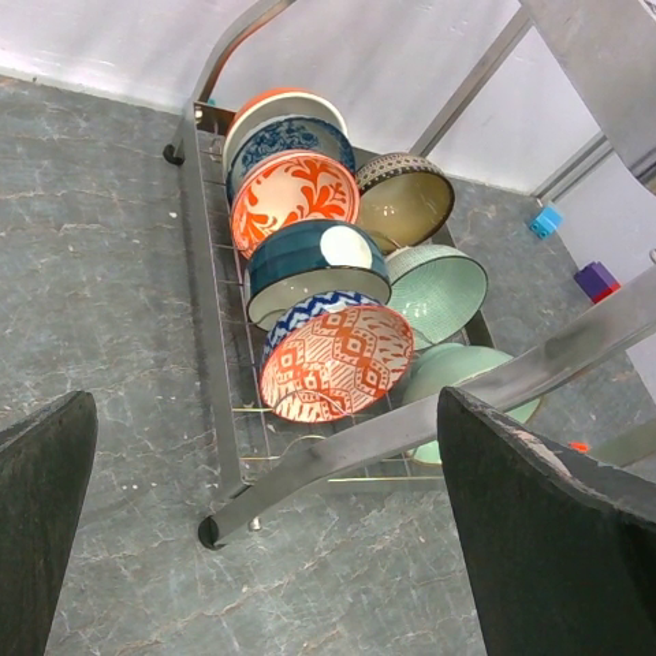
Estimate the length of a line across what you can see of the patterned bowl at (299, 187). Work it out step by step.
Real size ≈ 10.8 cm
Opposite edges: (231, 217), (351, 175)
Size in the image = √((351 - 231)² + (217 - 175)²) = 127 px
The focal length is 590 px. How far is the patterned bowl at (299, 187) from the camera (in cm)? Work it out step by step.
Depth = focal length × real size / size in the image = 590 × 10.8 / 127 = 50.2 cm
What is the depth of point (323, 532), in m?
0.46
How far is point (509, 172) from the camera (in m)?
0.92
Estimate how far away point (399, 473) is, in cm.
52.1
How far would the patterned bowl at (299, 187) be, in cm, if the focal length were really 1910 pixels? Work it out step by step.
Depth = focal length × real size / size in the image = 1910 × 10.8 / 127 = 162.4 cm
